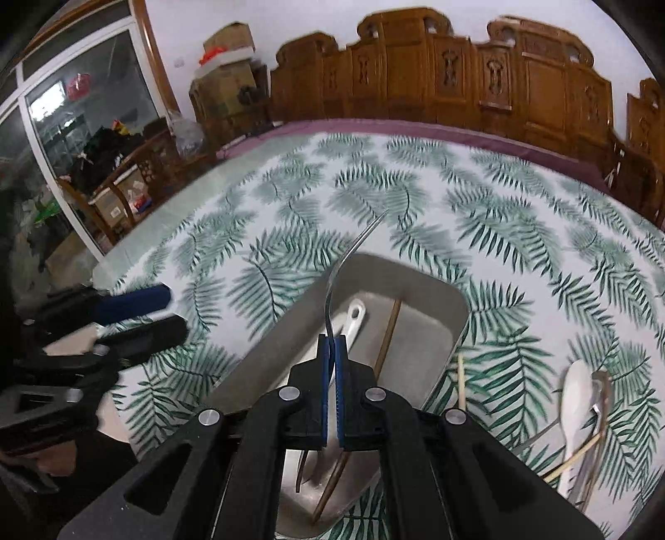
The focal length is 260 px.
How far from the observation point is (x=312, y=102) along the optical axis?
1.368 m

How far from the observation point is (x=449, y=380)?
0.182m

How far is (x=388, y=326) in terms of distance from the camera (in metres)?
0.226

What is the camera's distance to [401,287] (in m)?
0.221

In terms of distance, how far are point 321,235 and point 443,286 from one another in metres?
0.200

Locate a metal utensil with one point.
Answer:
(598,398)

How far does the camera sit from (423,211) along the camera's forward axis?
338 mm

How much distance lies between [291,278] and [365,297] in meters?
0.096

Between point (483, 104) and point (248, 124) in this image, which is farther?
point (248, 124)

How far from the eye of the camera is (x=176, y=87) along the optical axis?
1.343 metres

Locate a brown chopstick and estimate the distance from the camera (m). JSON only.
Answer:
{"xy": [386, 336], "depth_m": 0.220}

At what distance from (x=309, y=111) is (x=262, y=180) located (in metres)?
1.250

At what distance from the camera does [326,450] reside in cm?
16.2

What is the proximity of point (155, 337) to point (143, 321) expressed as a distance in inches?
11.15

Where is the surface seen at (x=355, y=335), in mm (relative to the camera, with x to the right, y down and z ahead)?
(22, 49, 225)

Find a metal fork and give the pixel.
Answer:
[329, 292]

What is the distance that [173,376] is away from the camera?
232 mm

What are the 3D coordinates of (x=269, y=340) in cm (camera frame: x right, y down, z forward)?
(-4.8, 4.7, 19.0)

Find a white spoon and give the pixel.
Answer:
[575, 398]

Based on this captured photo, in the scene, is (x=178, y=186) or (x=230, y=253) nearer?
(x=230, y=253)

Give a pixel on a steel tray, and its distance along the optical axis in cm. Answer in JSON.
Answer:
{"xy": [419, 290], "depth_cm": 20.9}
